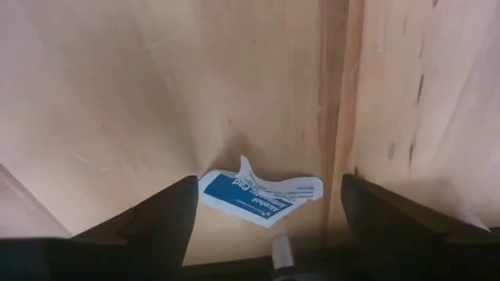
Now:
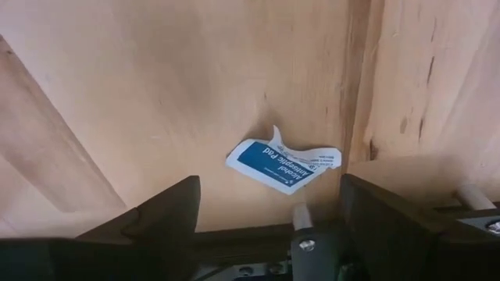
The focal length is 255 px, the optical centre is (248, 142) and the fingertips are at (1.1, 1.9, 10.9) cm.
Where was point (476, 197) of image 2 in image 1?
[474, 223]
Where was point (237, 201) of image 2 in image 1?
[209, 235]
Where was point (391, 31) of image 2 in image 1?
[374, 46]
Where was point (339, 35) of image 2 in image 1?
[312, 50]
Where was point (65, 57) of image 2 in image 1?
out of view
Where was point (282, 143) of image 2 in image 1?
[253, 175]
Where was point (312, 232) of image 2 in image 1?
[294, 273]
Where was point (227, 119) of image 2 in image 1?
[187, 149]
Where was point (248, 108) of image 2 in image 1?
[211, 136]
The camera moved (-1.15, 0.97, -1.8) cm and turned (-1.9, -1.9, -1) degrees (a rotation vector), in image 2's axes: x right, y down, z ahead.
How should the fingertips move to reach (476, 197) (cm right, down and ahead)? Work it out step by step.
Match in image 1: (474, 223)
Lens distortion: small
With the camera's turn undone = (474, 223) rotated by (1.9, 1.9, 1) degrees = (486, 220)
Shift in y = 220 - 197 = 23 px
Pixels from centre = 220 - 142 = 78 px
Depth = (focal length * move down - pixels from centre * move ahead) / shift = (255 * 0.97 - 78 * (-1.8)) / 23 = (247.35 - (-140.4)) / 23 = 387.75 / 23 = 16.9 cm
Right of the camera: about 15.4 cm
Down from the camera: about 3.7 cm
From the fingertips = (right, down, depth) - fingertips = (15.4, 3.7, 16.9) - (1.1, 1.9, 10.9) = (14.3, 1.8, 6.0) cm
Is that point where the fingertips would close? no
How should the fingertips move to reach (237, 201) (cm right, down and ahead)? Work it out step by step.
Match in image 1: (209, 235)
Lens distortion: small
With the camera's turn undone = (209, 235) rotated by (1.9, 1.9, 1) degrees = (216, 225)
Shift in y = 225 - 201 = 24 px
Pixels from centre = 225 - 142 = 83 px
Depth = (focal length * move down - pixels from centre * move ahead) / shift = (255 * 0.97 - 83 * (-1.8)) / 24 = (247.35 - (-149.4)) / 24 = 396.75 / 24 = 16.5 cm
Right of the camera = (x - centre x) * depth / focal length = (237 - 248) * 16.5 / 255 = -0.7 cm
Down from the camera = (y - centre y) * depth / focal length = (201 - 142) * 16.5 / 255 = 3.8 cm
From the fingertips = (right, down, depth) - fingertips = (-0.7, 3.8, 16.5) - (1.1, 1.9, 10.9) = (-1.8, 1.9, 5.6) cm
Is that point where the fingertips would close? no
